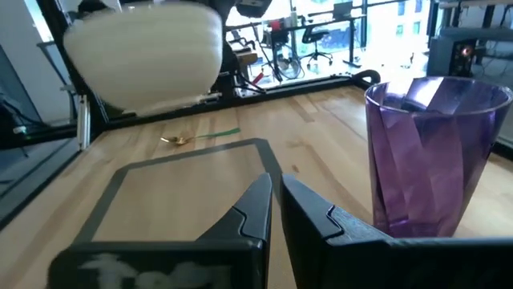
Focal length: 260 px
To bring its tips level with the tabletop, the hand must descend 16.2 cm.
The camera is 22.8 cm above the tabletop.
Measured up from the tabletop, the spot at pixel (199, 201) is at 0.0 cm.
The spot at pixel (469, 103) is 14.3 cm above the tabletop.
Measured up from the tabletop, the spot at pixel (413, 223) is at 6.2 cm.
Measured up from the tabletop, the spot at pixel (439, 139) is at 14.1 cm.
